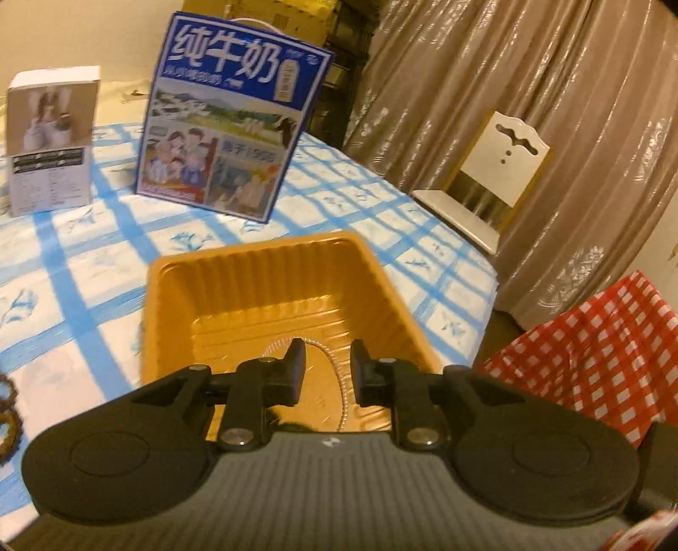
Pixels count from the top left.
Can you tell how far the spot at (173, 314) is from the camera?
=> About 0.260 metres.
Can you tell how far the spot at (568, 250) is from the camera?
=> About 1.299 metres.
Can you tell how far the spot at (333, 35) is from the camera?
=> About 1.290 metres.
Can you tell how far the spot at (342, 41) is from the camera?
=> About 1.363 metres.
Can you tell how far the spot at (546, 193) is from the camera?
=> About 1.286 metres.
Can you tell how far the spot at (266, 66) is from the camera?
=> About 0.342 metres.
